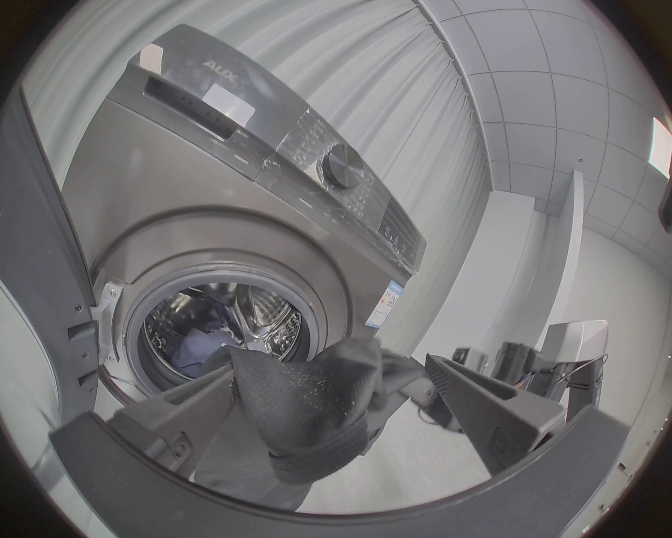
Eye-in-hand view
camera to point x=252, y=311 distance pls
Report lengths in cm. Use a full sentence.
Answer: From where the picture was taken, point x=252, y=311 is about 55.7 centimetres away.
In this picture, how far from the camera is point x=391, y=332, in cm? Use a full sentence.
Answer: In this image, the depth of point x=391, y=332 is roughly 166.2 centimetres.
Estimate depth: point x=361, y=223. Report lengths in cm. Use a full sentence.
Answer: The range from the camera to point x=361, y=223 is 26.3 centimetres.
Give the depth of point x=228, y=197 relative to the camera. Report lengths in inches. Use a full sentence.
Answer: Looking through the camera, point x=228, y=197 is about 6.6 inches away.
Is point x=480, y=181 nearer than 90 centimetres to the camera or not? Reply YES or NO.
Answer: NO
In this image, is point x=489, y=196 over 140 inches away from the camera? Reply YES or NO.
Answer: NO
